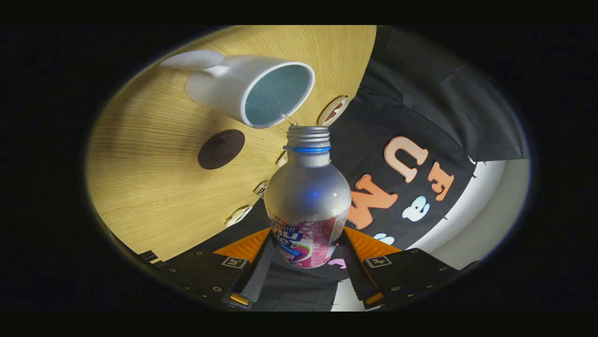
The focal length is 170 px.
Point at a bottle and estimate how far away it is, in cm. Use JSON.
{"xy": [307, 201], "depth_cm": 9.5}
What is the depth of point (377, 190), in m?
0.74
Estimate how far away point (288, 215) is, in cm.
10.0
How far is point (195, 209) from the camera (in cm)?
36.7
